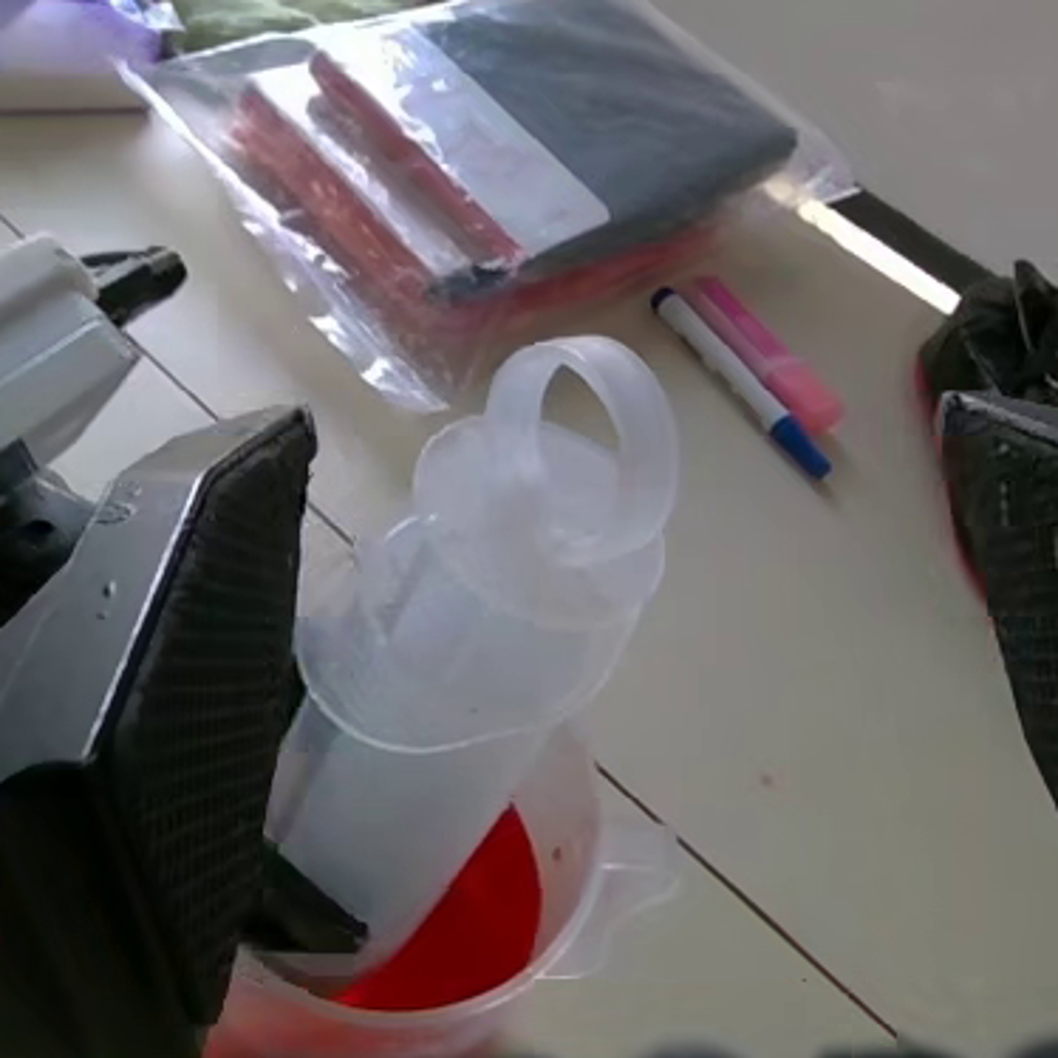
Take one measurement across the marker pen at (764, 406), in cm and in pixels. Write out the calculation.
Actual size ~ 12.2 cm
Endpoints: (657, 292), (827, 474)
Size in the image = sqrt((827 - 657)**2 + (474 - 292)**2) = 249 px
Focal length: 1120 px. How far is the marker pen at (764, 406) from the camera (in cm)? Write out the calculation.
Distance = focal length * actual size / size in the image = 1120 * 12.2 / 249 = 54.9 cm
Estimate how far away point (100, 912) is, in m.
0.063
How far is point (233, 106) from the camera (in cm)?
54.1
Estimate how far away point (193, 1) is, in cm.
60.7
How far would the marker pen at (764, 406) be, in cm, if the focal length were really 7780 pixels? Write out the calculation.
Distance = focal length * actual size / size in the image = 7780 * 12.2 / 249 = 381.2 cm
